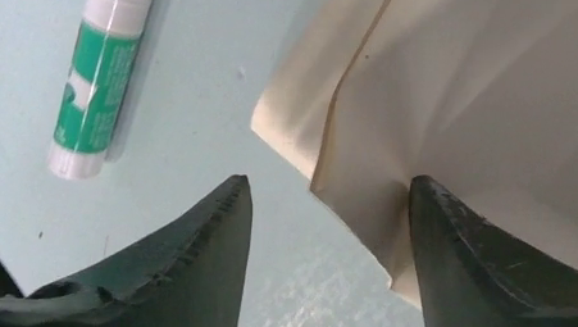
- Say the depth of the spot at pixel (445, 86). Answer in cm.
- 13.6 centimetres.
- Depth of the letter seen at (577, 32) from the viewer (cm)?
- 11.7 centimetres.
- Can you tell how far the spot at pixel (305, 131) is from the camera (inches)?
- 6.2 inches.
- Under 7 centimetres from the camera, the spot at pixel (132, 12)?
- Nope.
